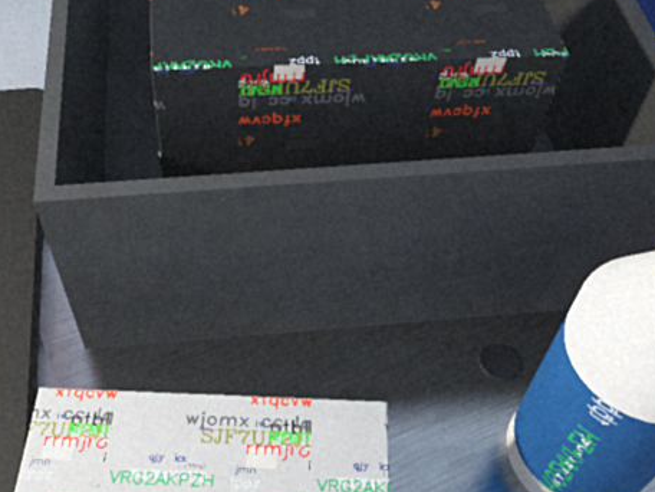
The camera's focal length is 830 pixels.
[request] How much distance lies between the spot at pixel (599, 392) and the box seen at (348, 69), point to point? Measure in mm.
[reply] 172
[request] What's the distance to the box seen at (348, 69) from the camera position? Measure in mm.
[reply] 372
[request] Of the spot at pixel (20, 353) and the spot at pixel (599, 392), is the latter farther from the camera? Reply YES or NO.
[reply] NO.
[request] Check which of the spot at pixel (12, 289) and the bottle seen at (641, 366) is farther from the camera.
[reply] spot at pixel (12, 289)
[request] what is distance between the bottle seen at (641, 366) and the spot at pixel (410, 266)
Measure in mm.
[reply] 137
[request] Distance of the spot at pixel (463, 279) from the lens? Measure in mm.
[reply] 430
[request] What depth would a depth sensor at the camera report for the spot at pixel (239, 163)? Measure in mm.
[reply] 408
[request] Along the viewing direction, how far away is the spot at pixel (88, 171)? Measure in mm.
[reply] 442
